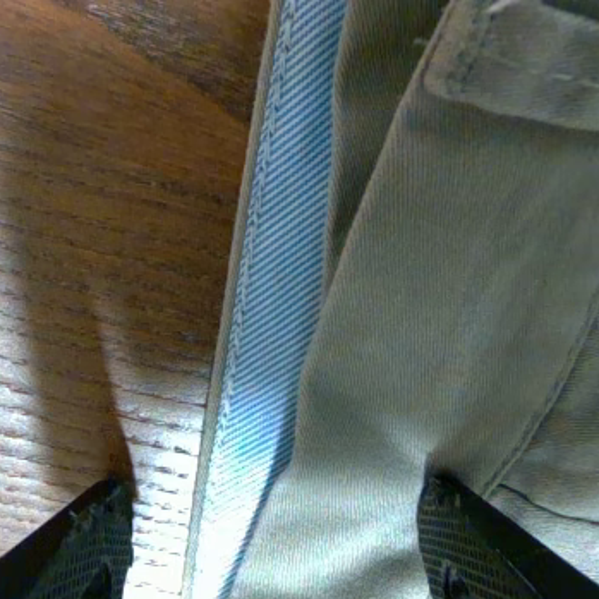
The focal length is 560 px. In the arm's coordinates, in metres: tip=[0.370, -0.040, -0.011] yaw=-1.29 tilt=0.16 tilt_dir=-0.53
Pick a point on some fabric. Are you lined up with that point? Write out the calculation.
Fabric: at (565, 354)
Going straight down, the gripper lands at: (269, 496)
Offset right in the picture ≈ 0.049 m
Offset up in the picture ≈ 0.026 m
Picture right, in the arm's axes = (cos(yaw), sin(yaw)) = (cos(-1.29), sin(-1.29)) = (0.277, -0.961)
Picture up, in the arm's axes = (-sin(yaw), cos(yaw)) = (0.961, 0.277)
Move = offset right · picture right + offset up · picture up = 0.049 · (0.277, -0.961) + 0.026 · (0.961, 0.277) = (0.039, -0.040) m
Target = tip + move = (0.370, -0.040) + (0.039, -0.040) = (0.409, -0.080) m
Length of the move = √(0.039² + (-0.040)²) = 0.056 m
Lined up (within 0.02 m)? 0.056 ≥ 0.02, so no
